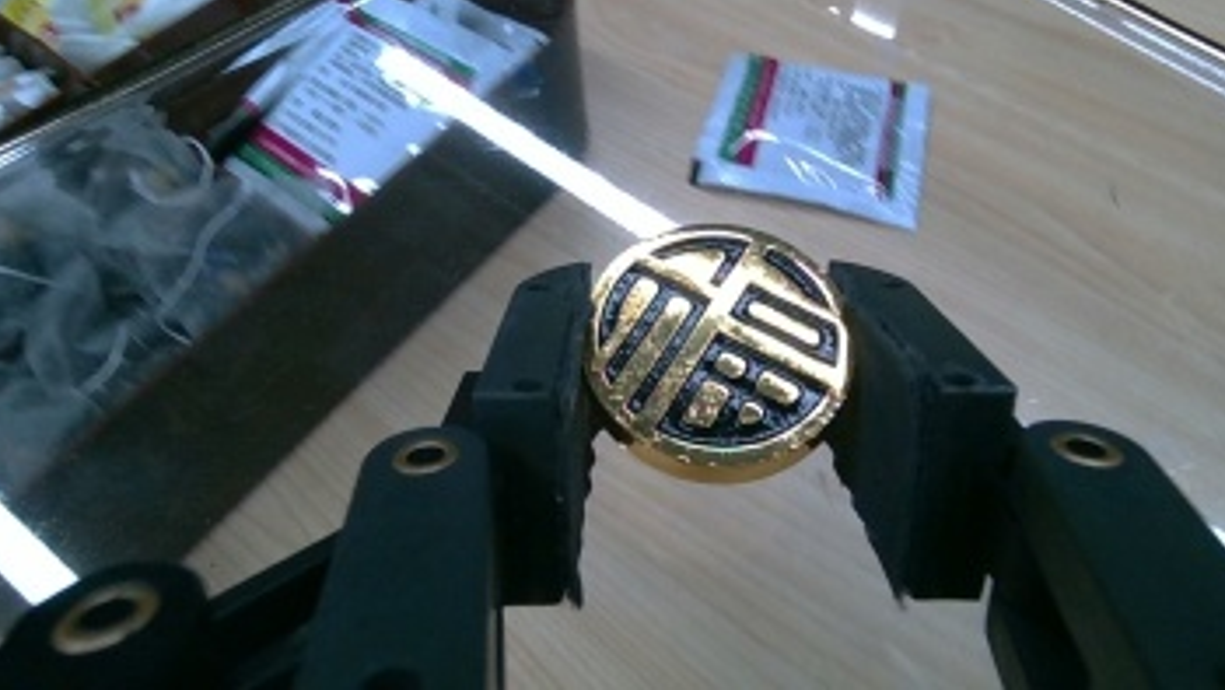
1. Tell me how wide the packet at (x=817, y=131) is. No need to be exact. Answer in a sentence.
It measures about 82 millimetres.
